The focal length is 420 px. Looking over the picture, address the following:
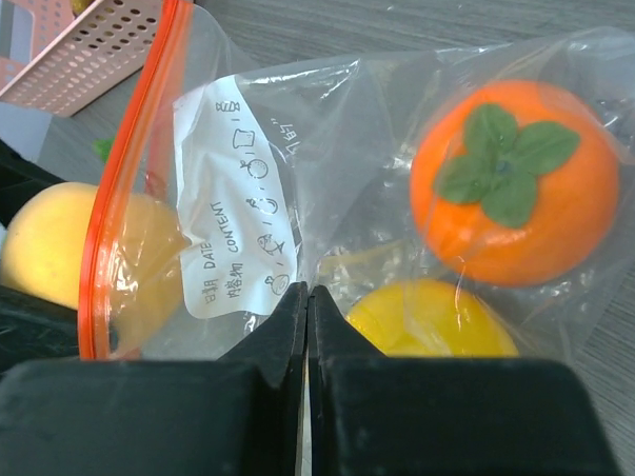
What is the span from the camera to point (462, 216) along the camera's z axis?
0.169 metres

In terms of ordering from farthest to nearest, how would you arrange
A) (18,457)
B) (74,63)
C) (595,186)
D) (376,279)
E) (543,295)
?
1. (74,63)
2. (376,279)
3. (543,295)
4. (595,186)
5. (18,457)

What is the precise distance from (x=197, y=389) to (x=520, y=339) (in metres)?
0.196

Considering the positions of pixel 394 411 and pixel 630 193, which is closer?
pixel 394 411

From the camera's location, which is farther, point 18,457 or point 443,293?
point 443,293

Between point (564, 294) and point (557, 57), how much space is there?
118 mm

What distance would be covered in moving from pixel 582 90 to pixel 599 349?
0.397ft

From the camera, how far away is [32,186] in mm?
211

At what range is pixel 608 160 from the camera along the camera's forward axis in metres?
0.153

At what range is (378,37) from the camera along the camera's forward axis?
0.273 meters

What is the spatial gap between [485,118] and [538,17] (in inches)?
3.59

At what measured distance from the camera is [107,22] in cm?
37.2

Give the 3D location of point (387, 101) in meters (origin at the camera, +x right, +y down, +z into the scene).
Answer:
(0.043, -0.085, 0.260)

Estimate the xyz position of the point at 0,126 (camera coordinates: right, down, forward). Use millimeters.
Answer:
(-462, -162, 594)

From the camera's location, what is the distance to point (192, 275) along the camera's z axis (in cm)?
16.8

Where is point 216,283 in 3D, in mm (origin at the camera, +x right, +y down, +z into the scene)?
(-42, 19, 170)

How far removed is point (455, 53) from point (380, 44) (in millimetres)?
53

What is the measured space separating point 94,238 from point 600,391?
8.50 inches

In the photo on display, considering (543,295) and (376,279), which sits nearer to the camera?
(543,295)

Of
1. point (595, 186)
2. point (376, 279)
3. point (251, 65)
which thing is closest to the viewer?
point (595, 186)

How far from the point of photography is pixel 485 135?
169 millimetres

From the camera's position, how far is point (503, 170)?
16.2 cm

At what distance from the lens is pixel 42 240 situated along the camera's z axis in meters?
0.159
